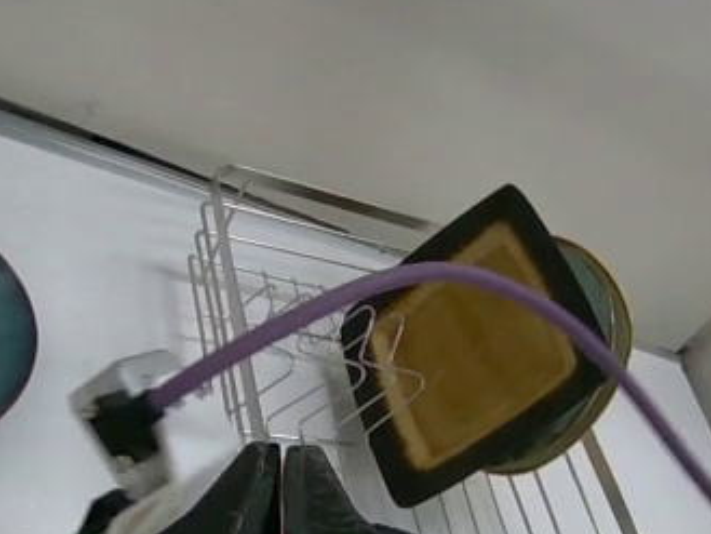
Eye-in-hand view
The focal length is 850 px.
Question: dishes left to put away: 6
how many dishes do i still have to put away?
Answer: you still have 6 dishes to put away.

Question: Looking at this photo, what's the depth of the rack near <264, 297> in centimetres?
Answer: 73.8 centimeters

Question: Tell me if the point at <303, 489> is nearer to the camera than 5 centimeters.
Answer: No

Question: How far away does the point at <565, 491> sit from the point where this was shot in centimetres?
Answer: 78.1 centimeters

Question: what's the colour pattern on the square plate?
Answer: brown centre with a dark border

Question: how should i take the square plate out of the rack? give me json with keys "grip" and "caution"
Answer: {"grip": "pinch it by an exposed edge", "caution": "lift it slowly so it doesn't knock the plate behind it or snag on the wires"}

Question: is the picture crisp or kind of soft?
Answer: kind of soft and blurry

